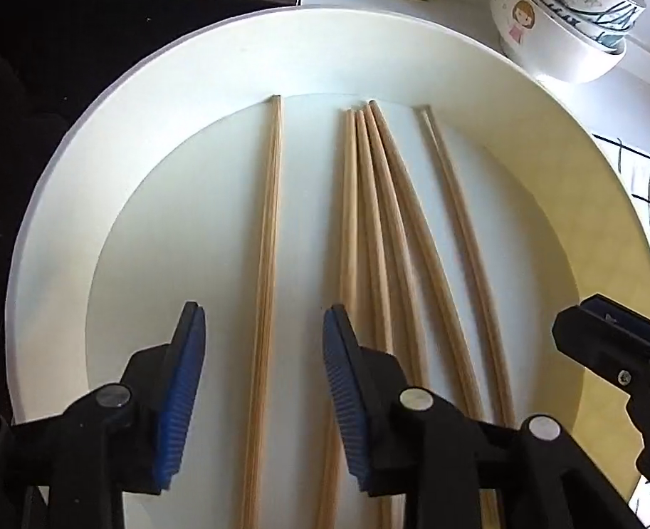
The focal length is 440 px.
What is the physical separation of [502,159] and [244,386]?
0.195 m

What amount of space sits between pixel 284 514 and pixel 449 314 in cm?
11.6

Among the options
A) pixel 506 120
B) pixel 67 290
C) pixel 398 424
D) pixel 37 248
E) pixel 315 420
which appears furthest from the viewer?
pixel 506 120

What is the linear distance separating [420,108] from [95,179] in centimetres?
18.3

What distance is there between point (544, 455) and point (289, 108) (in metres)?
0.204

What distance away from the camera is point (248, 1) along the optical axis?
287 millimetres

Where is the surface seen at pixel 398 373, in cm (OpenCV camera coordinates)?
(1.7, 2.5, 9.7)

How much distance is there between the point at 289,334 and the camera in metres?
0.185

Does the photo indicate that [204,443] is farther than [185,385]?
Yes

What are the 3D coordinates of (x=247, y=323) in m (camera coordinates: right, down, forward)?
(-0.032, 0.025, 0.182)

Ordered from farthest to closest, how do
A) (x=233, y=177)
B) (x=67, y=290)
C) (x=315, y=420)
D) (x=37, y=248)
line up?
(x=233, y=177) > (x=315, y=420) > (x=67, y=290) > (x=37, y=248)

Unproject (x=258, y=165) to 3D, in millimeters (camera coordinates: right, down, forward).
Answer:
(-33, -48, 208)

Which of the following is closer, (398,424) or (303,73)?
(398,424)

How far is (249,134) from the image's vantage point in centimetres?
21.3

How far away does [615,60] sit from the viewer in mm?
273

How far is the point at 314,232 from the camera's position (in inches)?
8.01

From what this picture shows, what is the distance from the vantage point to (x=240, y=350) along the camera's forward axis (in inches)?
6.99

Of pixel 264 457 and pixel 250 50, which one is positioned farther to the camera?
pixel 250 50

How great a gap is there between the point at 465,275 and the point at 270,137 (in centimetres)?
12.2

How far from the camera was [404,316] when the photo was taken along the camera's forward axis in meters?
0.199

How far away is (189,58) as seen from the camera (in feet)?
0.543

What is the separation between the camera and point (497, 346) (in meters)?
0.205

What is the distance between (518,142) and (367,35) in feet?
0.354
